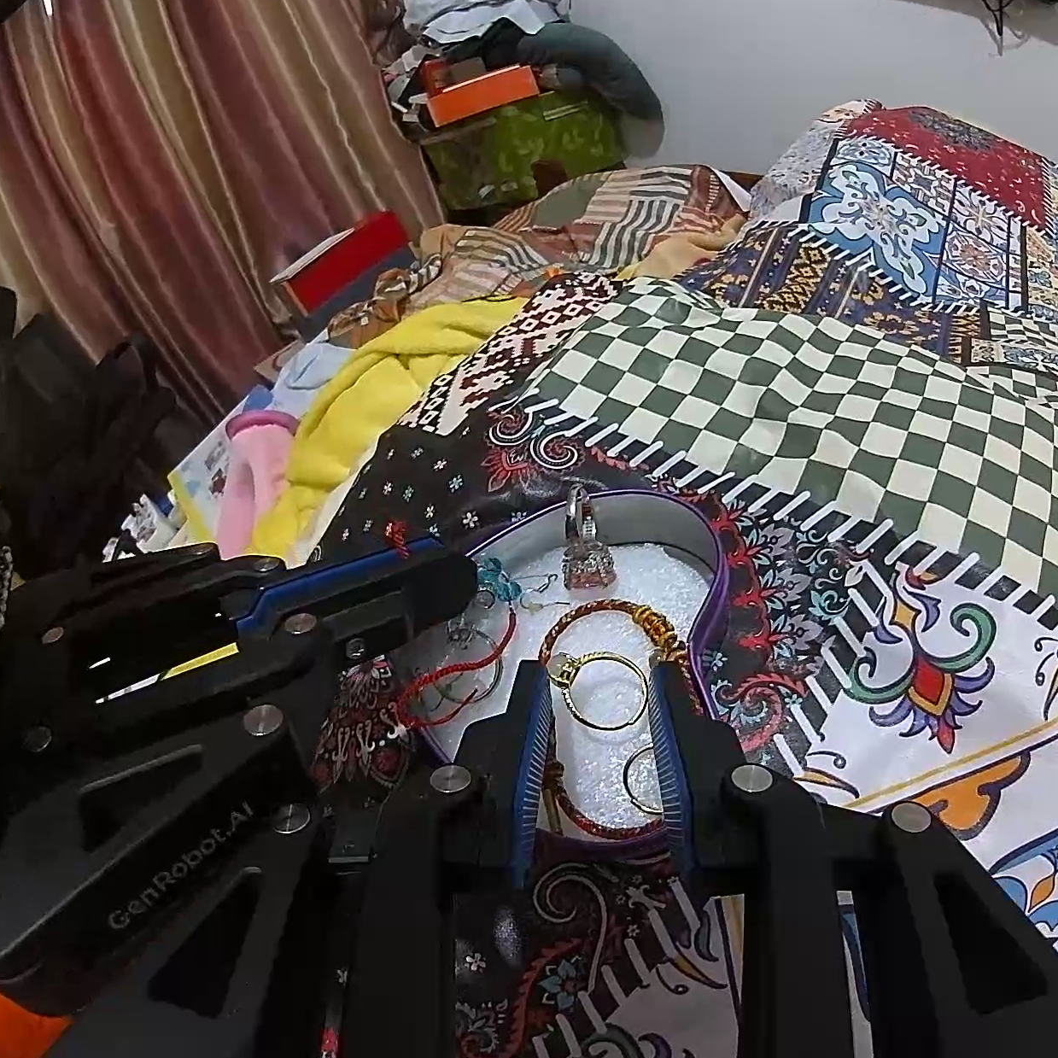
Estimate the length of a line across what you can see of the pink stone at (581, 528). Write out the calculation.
True span ≈ 3.0 cm
Opposite edges: (575, 486), (591, 588)
Apparent span = √((591 − 575)² + (588 − 486)²) = 103 px
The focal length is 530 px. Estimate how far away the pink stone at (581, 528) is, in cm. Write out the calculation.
Depth = focal length × true span ÷ apparent span = 530 × 3.0 ÷ 103 = 15.4 cm
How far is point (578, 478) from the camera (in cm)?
19.6
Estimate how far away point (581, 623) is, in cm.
14.6
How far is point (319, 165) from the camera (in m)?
1.100
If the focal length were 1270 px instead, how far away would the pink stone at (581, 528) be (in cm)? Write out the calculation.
Depth = focal length × true span ÷ apparent span = 1270 × 3.0 ÷ 103 = 37.0 cm
